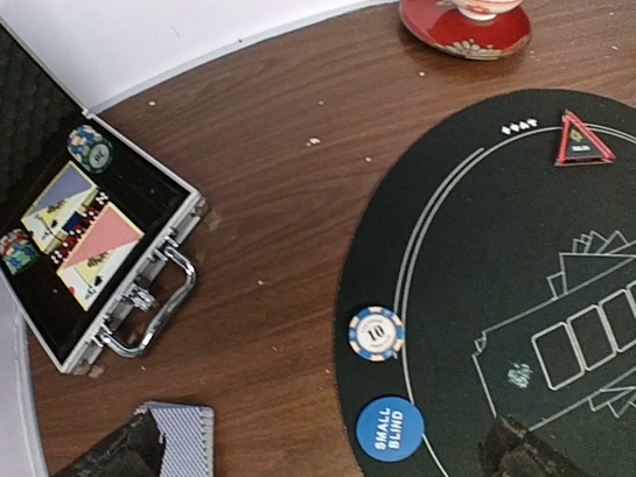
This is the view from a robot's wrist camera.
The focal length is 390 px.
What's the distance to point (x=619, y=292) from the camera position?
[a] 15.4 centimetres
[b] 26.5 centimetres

b

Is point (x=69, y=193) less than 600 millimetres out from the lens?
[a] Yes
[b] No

a

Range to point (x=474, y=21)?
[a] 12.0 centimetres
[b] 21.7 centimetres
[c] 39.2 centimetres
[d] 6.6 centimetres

c

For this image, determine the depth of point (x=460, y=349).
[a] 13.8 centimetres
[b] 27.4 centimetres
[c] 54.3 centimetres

b

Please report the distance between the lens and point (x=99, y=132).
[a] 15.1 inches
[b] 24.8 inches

a

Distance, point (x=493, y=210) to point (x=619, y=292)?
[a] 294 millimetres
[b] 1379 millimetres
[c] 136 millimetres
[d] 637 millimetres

c

